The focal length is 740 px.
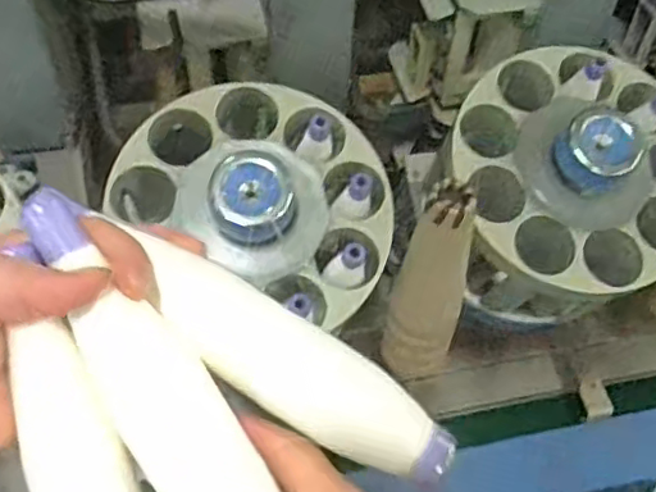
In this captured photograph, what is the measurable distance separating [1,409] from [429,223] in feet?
1.33

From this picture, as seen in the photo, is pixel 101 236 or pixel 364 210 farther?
pixel 364 210

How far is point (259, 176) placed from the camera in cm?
61.1

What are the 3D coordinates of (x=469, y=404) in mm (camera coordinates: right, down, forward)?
(229, 255, 1192)

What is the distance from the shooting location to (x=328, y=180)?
0.68m

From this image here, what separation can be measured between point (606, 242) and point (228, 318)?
0.46 metres

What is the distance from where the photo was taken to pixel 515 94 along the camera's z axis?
780 millimetres

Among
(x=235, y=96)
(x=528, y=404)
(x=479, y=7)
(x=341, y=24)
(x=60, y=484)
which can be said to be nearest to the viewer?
(x=60, y=484)

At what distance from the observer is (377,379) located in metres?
0.32

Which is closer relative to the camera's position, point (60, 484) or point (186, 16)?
point (60, 484)

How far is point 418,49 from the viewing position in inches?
35.94

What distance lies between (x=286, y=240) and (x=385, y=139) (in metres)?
0.40

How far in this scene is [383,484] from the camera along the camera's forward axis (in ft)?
3.76

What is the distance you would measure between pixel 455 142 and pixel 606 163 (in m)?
0.14

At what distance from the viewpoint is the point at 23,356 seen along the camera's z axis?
275 mm

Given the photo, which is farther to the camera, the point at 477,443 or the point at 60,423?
the point at 477,443

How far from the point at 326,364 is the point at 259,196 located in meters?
0.31

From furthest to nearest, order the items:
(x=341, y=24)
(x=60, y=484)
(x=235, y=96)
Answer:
1. (x=341, y=24)
2. (x=235, y=96)
3. (x=60, y=484)

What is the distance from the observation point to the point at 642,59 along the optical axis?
0.99m

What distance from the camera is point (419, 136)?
3.245 feet

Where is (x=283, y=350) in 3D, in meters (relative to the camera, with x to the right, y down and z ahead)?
(-0.019, 0.045, 0.320)

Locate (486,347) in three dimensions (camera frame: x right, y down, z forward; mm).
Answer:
(253, 163, 1180)

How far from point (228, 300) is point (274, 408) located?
52mm
